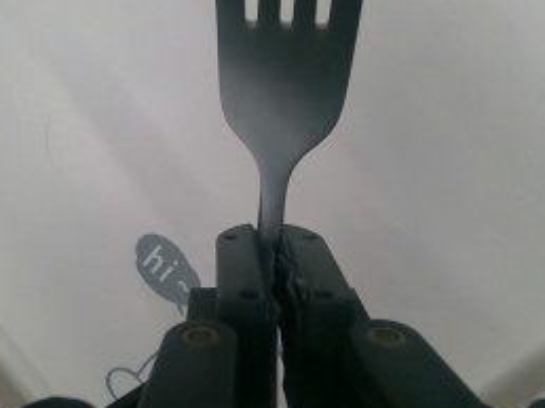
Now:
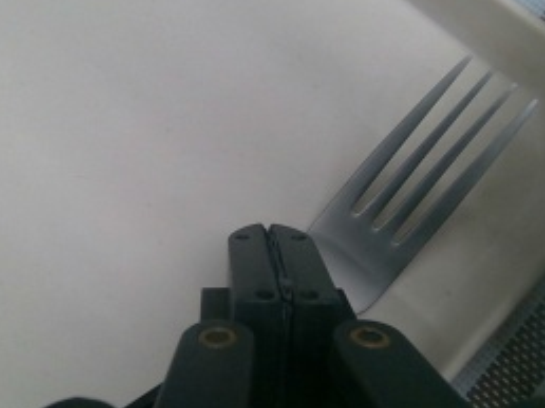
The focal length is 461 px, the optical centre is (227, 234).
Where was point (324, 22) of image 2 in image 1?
out of view
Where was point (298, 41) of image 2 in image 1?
out of view
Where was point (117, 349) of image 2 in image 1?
[375, 293]
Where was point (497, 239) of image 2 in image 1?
out of view
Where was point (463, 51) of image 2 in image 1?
out of view
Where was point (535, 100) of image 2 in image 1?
out of view
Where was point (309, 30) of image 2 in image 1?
out of view
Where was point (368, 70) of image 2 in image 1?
out of view
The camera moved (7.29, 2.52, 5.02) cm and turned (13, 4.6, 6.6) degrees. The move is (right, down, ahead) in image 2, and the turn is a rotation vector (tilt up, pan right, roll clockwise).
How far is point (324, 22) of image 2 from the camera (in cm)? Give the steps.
Same point in image 1: out of view, so can't triangulate
Depth ≈ 12.5 cm
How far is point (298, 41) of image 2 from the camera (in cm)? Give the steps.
Same point in image 1: out of view, so can't triangulate
Depth ≈ 12.4 cm
